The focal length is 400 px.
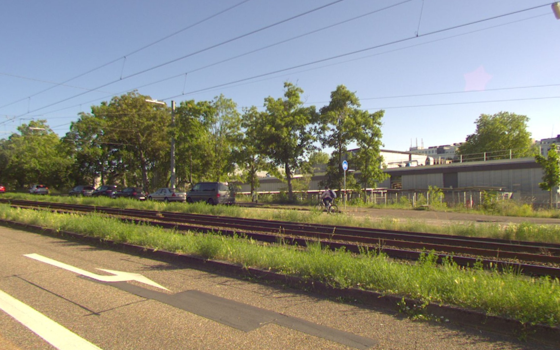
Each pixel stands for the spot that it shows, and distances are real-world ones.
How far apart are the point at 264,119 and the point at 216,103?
14776 millimetres

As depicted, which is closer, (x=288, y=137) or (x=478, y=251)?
(x=478, y=251)

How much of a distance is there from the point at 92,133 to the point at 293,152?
36022 millimetres

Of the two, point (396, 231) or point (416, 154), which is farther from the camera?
point (416, 154)

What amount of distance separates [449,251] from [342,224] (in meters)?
5.53

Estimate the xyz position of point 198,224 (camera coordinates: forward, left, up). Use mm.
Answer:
(16348, 3289, -1956)

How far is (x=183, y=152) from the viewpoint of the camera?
143 ft

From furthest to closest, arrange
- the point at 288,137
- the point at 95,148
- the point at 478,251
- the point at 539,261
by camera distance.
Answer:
the point at 95,148 → the point at 288,137 → the point at 478,251 → the point at 539,261

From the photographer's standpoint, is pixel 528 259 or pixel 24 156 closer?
pixel 528 259

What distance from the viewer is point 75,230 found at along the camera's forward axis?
11.3 meters

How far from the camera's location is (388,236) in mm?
12332

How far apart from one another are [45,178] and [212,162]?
42.9m

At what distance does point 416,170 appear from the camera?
51.6 metres

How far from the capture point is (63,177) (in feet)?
234

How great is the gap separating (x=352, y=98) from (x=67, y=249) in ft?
90.7

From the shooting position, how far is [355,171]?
33.0 m

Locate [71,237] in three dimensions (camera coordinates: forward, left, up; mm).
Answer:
(11015, 5658, -1656)

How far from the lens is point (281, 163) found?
34126 millimetres

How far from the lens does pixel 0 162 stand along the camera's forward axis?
80.9m

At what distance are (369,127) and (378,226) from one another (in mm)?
18421

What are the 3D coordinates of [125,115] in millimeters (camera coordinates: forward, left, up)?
(50252, 19067, 7148)

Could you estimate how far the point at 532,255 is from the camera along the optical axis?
853 centimetres

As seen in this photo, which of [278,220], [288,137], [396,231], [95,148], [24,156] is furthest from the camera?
[24,156]
